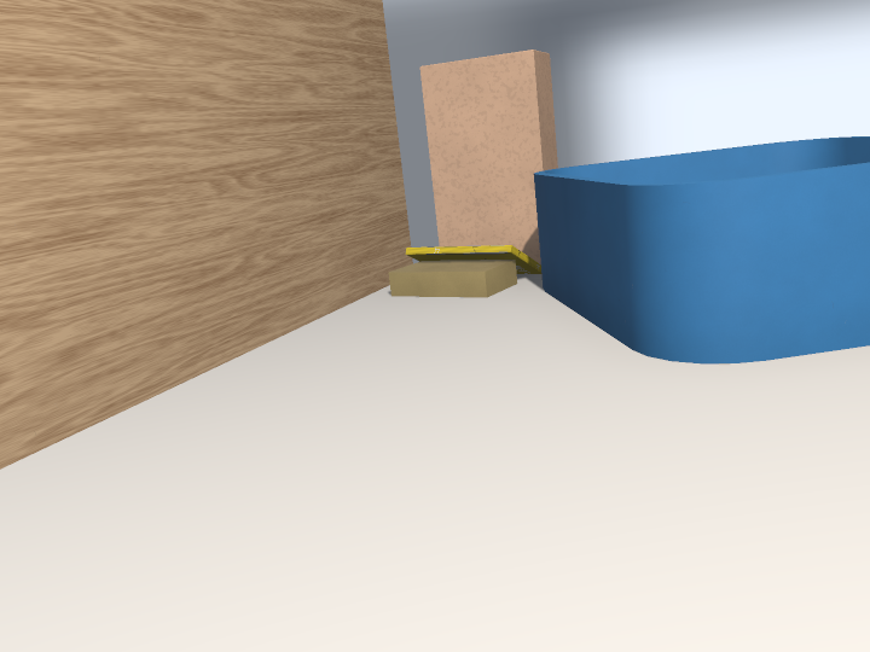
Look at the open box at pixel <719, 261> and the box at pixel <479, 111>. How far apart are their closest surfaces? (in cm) about 5.3 centimeters
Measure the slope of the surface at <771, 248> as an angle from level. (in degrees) about 90 degrees
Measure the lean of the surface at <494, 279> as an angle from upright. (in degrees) about 0 degrees
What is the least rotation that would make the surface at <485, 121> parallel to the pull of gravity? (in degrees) about 0 degrees
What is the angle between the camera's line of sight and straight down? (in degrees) about 77 degrees
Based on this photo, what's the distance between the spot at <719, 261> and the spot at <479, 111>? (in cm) about 40.2 centimeters
